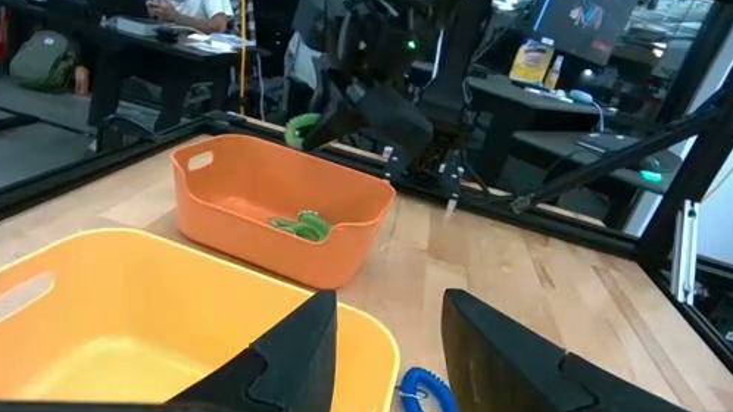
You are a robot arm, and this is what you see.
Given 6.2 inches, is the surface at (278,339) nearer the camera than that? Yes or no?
yes
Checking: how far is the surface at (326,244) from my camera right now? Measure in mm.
415 millimetres
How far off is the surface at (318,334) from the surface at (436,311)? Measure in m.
0.40 metres
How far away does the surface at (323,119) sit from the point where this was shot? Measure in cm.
45 centimetres
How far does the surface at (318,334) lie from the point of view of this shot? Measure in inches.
3 inches
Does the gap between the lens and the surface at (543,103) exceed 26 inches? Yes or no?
yes
